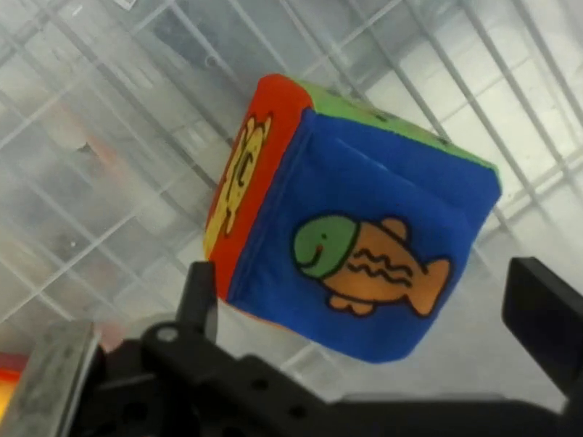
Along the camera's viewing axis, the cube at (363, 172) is 16.4 centimeters out.
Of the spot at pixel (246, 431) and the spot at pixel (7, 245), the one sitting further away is the spot at pixel (7, 245).
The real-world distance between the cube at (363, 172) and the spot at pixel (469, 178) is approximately 3.4 centimeters.
